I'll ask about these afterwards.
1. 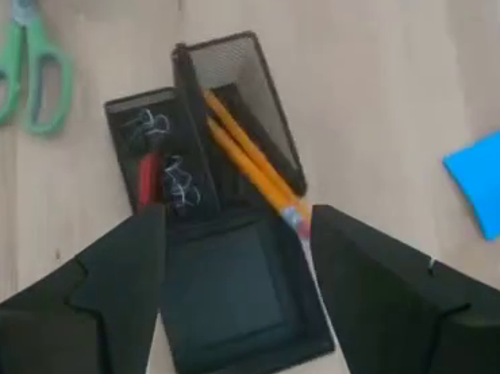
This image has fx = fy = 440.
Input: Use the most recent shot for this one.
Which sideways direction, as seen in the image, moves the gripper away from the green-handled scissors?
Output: right
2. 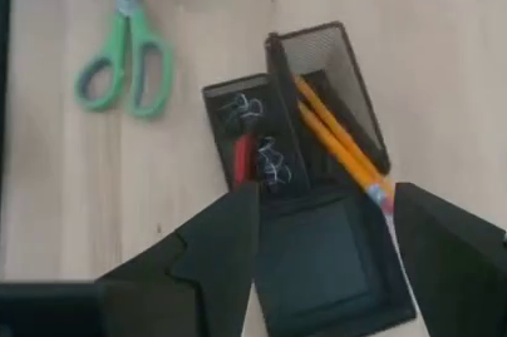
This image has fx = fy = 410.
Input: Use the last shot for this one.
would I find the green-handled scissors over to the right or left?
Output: left
